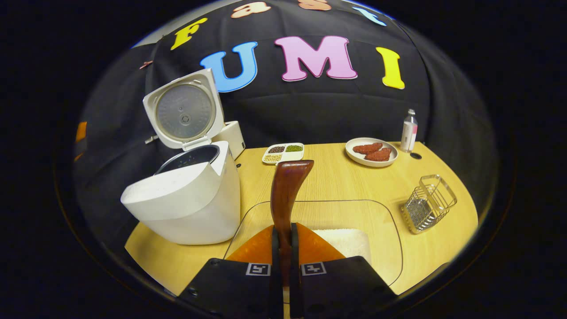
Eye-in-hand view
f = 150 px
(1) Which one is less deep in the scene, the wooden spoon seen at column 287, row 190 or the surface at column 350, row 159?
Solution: The wooden spoon seen at column 287, row 190
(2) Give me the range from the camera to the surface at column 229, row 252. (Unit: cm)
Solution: 20.7 cm
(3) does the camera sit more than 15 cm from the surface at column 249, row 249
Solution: Nope
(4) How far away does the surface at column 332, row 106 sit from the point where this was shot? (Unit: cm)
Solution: 59.3 cm
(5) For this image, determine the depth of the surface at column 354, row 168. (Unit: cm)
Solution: 40.4 cm
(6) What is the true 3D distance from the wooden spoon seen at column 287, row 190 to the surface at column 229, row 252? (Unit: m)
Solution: 0.233 m
